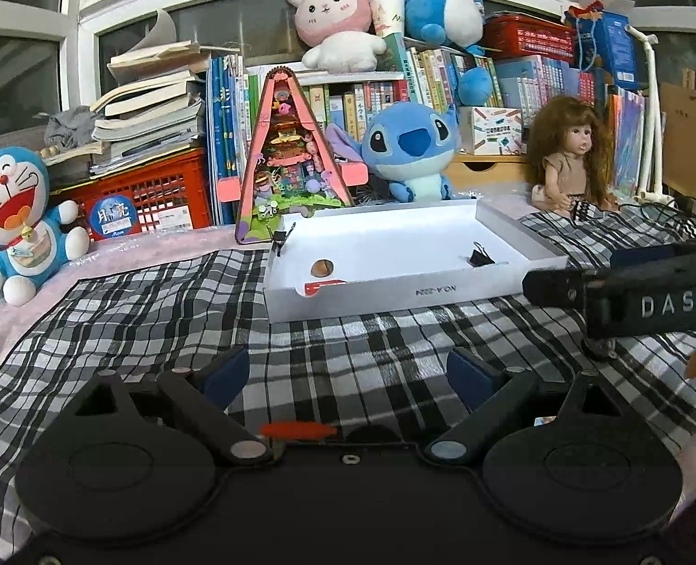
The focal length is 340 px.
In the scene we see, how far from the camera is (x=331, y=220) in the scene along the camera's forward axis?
1.585ft

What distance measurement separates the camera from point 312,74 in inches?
20.28

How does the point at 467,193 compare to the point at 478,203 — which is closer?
the point at 478,203

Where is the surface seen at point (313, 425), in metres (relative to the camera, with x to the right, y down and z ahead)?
(-0.021, 0.087, 0.194)

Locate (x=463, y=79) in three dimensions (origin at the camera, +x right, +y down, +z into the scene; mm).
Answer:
(224, -389, 549)

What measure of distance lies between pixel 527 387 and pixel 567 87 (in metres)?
0.82

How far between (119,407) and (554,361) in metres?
0.26

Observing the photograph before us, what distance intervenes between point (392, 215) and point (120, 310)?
0.38 m

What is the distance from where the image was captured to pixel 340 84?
546 millimetres

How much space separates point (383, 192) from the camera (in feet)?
1.96

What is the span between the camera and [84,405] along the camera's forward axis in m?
0.07

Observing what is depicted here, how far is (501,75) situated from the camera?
0.61m

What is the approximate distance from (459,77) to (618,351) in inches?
23.48

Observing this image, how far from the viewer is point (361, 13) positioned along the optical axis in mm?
524

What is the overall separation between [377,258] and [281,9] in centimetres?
71.1

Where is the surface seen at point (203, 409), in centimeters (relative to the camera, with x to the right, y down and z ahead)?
(-3.4, 3.1, 7.3)

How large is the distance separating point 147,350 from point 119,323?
0.218ft

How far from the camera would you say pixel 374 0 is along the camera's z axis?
1.667 ft

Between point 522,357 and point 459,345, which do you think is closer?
point 522,357

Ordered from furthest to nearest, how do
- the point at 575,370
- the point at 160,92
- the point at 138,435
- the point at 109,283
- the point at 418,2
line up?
the point at 418,2, the point at 160,92, the point at 109,283, the point at 575,370, the point at 138,435

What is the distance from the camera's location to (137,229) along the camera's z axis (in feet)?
1.73

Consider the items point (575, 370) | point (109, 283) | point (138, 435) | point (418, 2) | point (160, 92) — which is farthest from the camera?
point (418, 2)
